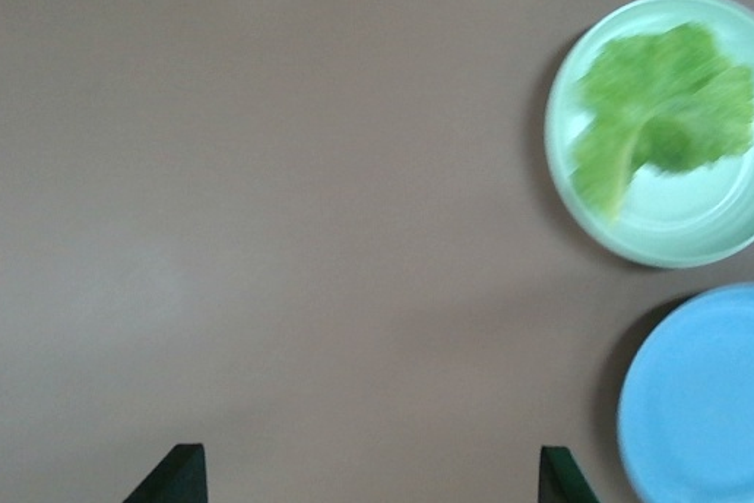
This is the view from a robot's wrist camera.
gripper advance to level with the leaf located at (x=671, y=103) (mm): 270
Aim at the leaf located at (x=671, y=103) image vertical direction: up
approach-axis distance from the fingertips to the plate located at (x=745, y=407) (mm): 271
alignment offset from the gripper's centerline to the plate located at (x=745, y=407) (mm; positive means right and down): [275, 74]
